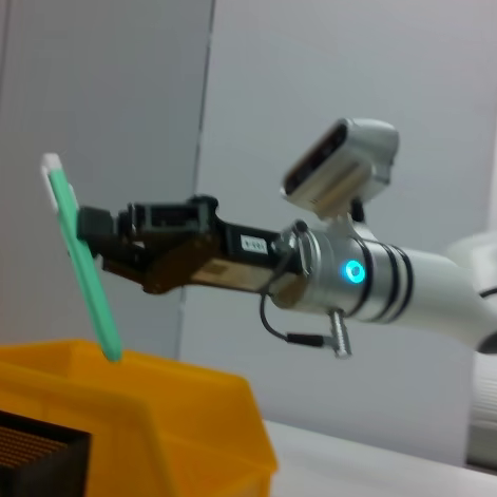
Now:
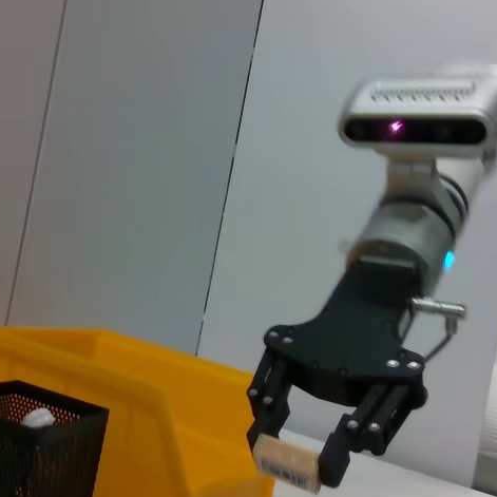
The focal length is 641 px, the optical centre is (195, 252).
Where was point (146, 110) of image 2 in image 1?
[105, 107]
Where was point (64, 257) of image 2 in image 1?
[32, 267]
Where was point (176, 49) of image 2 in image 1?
[132, 42]
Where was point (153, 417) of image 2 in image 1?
[139, 434]
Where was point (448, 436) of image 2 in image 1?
[433, 414]
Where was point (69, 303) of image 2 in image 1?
[40, 314]
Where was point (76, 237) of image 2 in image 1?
[43, 246]
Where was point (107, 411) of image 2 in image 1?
[90, 435]
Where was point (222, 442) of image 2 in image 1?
[210, 448]
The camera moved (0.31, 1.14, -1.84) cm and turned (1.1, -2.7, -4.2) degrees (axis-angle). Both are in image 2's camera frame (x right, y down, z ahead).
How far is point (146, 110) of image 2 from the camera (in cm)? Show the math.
In image 1: (105, 107)
Lens distortion: small
Without the rotation = (105, 107) rotated by (-1.1, 2.7, 4.2) degrees = (146, 116)
Parallax in y = 116 - 110 = 6 px, too small to triangulate
Estimated depth ~ 78.0 cm
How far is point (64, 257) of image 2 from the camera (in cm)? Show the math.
In image 1: (32, 267)
Lens distortion: small
Without the rotation = (32, 267) rotated by (-1.1, 2.7, 4.2) degrees = (63, 268)
Parallax in y = 268 - 257 = 11 px
Pixels from centre = 268 - 252 = 16 px
Depth = (focal length * move down - pixels from centre * move ahead) / parallax = (641 * 1.14 - 16 * (-1.84)) / 11 = (730.74 - (-29.44)) / 11 = 760.18 / 11 = 69.1 cm
